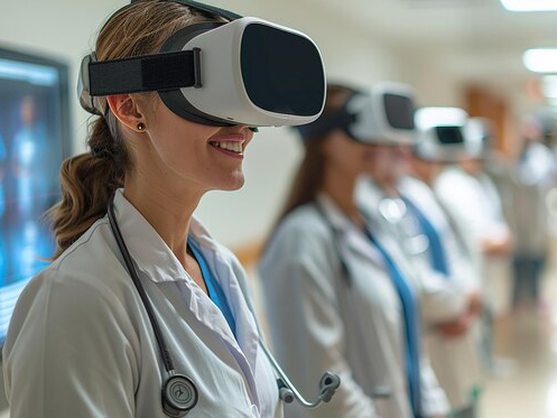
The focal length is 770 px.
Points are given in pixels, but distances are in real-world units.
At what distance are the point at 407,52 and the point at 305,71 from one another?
17.9ft

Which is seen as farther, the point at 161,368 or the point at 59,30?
the point at 59,30

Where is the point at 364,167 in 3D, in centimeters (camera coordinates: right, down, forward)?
(23, -11, 208)

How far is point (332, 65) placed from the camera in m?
4.23

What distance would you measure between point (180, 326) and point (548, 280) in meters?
7.41

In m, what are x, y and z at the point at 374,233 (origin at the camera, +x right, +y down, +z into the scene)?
(0.27, 0.07, 2.19)

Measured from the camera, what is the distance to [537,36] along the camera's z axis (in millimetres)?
4826

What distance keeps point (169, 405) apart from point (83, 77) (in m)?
0.48

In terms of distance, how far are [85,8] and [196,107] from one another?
91 centimetres

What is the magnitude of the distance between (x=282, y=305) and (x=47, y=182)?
0.61 m

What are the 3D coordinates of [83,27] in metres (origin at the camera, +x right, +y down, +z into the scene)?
(-0.47, -0.44, 1.90)

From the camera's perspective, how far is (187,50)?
38.4 inches

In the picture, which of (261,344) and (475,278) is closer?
(261,344)

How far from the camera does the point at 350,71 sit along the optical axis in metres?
4.91

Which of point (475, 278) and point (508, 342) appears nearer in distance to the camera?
point (475, 278)

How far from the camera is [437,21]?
5300 millimetres

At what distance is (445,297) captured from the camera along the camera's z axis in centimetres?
273

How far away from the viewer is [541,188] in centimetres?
673

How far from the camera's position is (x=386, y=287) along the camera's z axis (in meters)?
1.99

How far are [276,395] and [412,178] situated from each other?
2848 millimetres

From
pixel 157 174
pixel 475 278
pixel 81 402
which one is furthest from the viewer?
pixel 475 278

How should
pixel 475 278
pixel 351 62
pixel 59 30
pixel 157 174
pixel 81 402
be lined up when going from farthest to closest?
1. pixel 351 62
2. pixel 475 278
3. pixel 59 30
4. pixel 157 174
5. pixel 81 402

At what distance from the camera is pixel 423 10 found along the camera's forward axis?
16.2 feet
